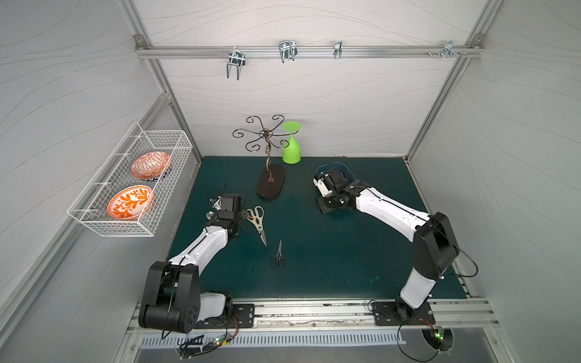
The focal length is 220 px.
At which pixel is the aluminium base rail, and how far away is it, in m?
(270, 315), 0.764 m
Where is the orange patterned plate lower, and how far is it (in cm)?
(137, 200), 65.3 cm
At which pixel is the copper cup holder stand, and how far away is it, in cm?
(270, 184), 110.8 cm
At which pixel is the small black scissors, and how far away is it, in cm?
(277, 260), 87.2 cm
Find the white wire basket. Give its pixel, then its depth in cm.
(136, 182), 71.9 cm
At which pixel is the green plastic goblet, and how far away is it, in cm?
(292, 149), 94.5 cm
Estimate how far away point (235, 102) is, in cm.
101.9
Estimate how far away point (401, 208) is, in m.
0.539
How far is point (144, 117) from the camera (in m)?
0.820
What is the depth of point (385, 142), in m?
1.207
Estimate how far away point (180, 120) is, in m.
1.038
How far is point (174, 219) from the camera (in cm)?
103.7
